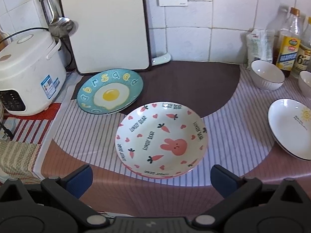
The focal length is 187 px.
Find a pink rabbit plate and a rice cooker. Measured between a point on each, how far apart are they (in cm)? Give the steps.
Pink rabbit plate: at (161, 139), depth: about 41.7 cm
Rice cooker: at (26, 72), depth: about 40.6 cm
Gap in the image plane: about 39.8 cm
Depth gap = 41.7 - 40.6 = 1.1 cm
Straight-line distance = sqrt(gap in the image plane^2 + depth gap^2) = sqrt(39.8^2 + 1.1^2) = 39.8 cm
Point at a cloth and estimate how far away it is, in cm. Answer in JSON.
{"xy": [16, 155], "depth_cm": 43.5}
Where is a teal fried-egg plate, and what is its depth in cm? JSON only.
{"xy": [110, 91], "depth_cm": 54.2}
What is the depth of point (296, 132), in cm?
38.1
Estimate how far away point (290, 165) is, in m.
0.335
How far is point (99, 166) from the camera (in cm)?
39.9
